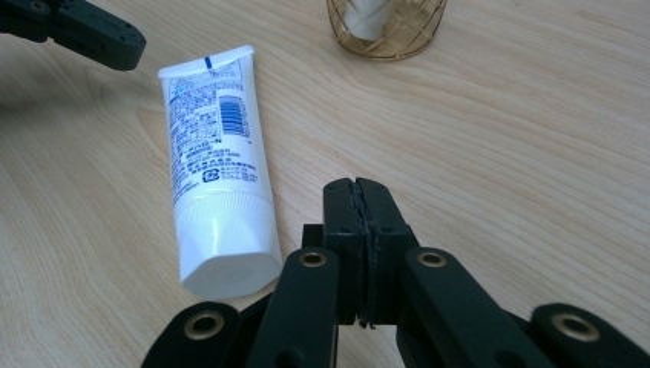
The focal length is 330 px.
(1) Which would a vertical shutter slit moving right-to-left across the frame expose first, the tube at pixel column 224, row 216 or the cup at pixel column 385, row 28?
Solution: the cup
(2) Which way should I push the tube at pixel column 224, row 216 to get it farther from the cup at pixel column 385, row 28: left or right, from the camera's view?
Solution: left
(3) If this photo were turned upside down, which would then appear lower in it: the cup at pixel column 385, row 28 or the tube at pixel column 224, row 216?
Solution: the cup
